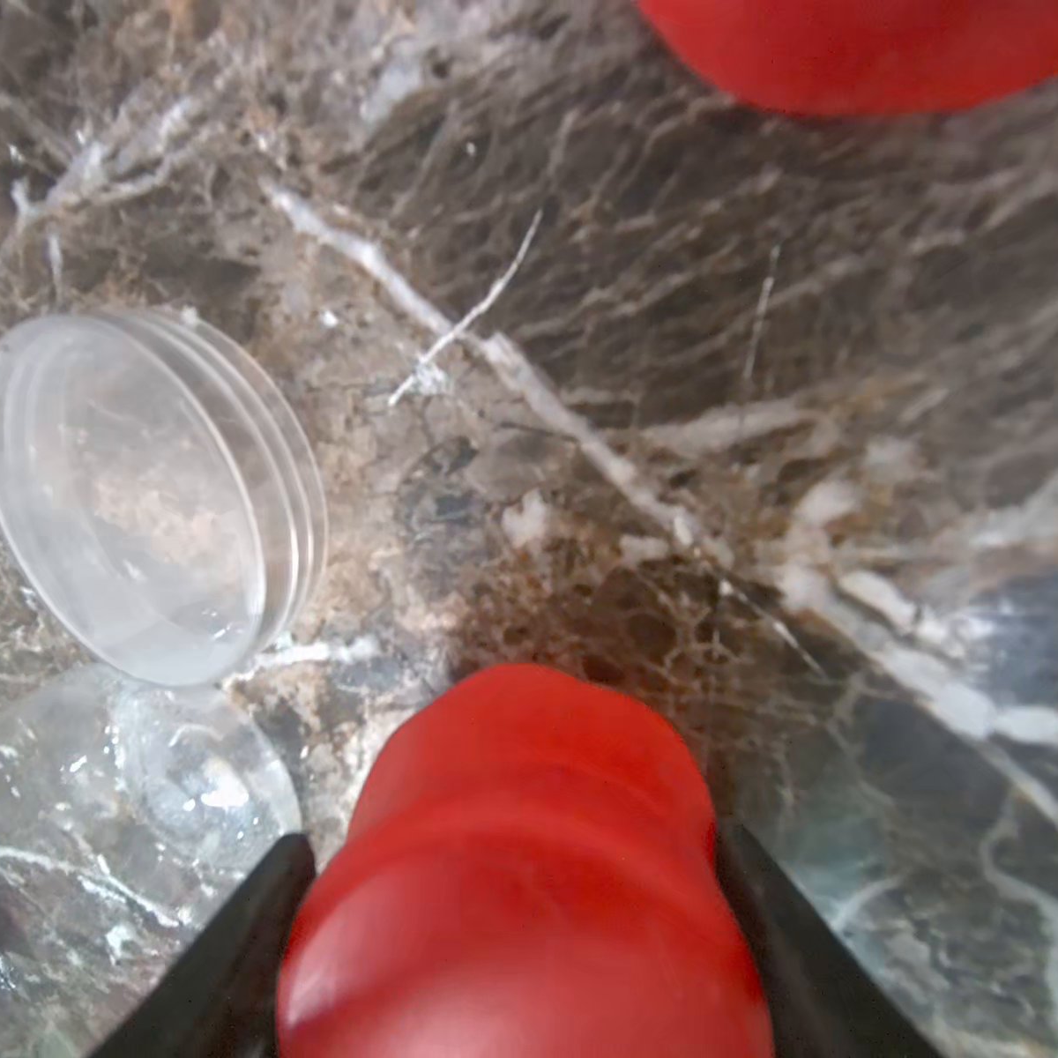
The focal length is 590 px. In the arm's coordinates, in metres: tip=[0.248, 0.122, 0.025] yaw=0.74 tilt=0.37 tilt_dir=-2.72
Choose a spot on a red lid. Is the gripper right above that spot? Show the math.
Red lid: pixel (524, 870)
Spot straight below the gripper: (551, 783)
Gap right in the picture ≈ 0.008 m (measured parallel to the ground, though from here the point appears left of the landing spot)
Gap up in the picture ≈ 0.024 m (measured parallel to the ground, though from here the point appears below the landing spot)
Picture right, in the arm's axes = (cos(yaw), sin(yaw)) = (cos(0.74), sin(0.74)) = (0.738, 0.674)
Picture up, in the arm's axes = (-sin(yaw), cos(yaw)) = (-0.674, 0.738)
Move = gap right * picture right + gap up * picture up = 0.008 * (0.738, 0.674) + 0.024 * (-0.674, 0.738) = (-0.010, 0.023) m
Goal = tip + move = (0.248, 0.122) + (-0.010, 0.023) = (0.238, 0.145) m
Distance to move = sqrt((-0.010)^2 + 0.023^2) = 0.025 m
Lined up (within 0.02 m)? 0.025 >= 0.02, so no
